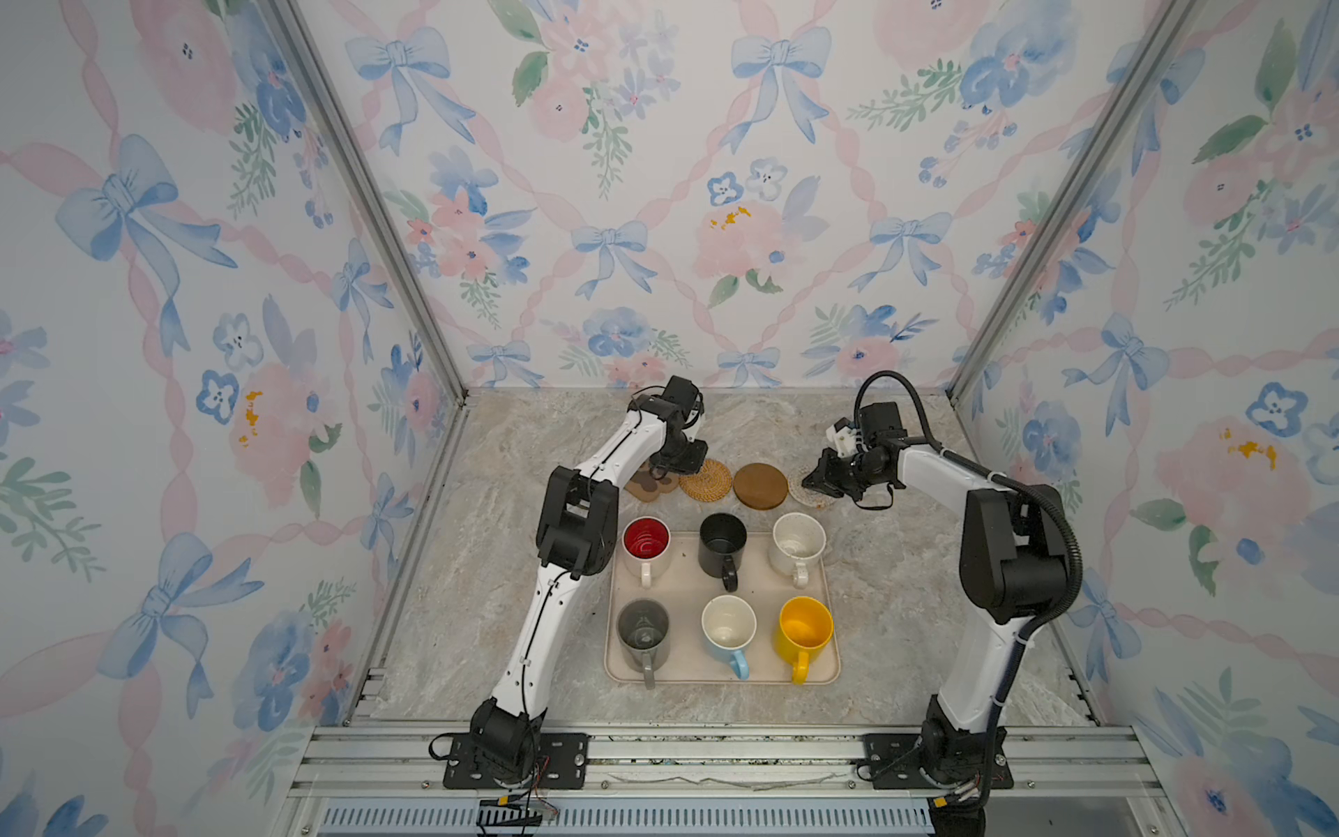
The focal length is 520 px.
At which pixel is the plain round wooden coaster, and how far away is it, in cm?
(759, 486), 105.9 cm
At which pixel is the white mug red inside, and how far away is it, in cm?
(646, 542), 95.3 cm
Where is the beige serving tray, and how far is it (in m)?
(683, 590), 0.924 m
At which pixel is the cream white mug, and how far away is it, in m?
(799, 542), 0.961 m
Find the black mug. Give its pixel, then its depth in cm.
(722, 541), 96.3 cm
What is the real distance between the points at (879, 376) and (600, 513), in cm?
52.2
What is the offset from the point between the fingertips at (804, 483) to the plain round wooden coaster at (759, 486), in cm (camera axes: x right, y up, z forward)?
-7.8, -1.0, 5.8
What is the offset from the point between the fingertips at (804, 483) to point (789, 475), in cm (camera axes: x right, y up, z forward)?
-1.3, 1.2, 7.8
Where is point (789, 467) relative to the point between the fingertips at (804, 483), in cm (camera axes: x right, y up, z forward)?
-0.9, 2.7, 9.5
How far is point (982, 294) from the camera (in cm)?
106.2
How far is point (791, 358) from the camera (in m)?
1.203
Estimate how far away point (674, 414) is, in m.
0.831
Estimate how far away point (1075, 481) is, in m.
0.901
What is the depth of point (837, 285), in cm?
105.4
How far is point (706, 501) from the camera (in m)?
1.039
